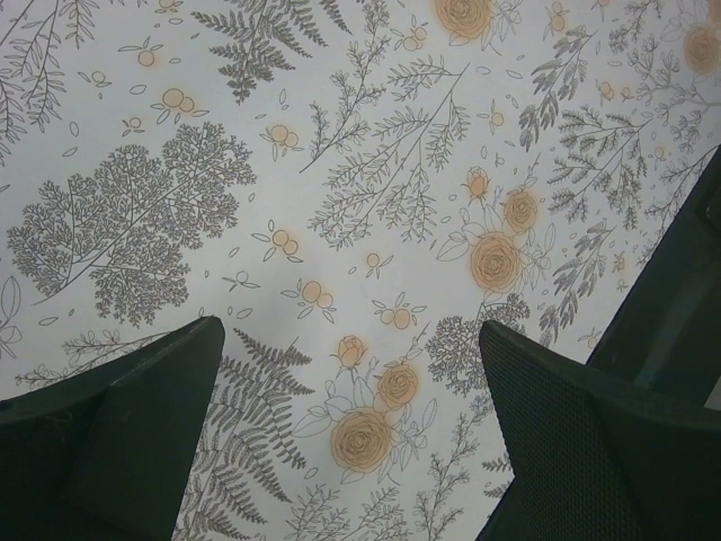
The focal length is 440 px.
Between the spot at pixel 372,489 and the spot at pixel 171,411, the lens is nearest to the spot at pixel 171,411.
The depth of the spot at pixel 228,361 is two hundred fifty-one millimetres.
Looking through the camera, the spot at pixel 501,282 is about three hundred three millimetres away.
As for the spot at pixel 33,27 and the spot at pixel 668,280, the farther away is the spot at pixel 668,280.
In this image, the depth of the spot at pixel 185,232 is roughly two hundred forty-three millimetres.
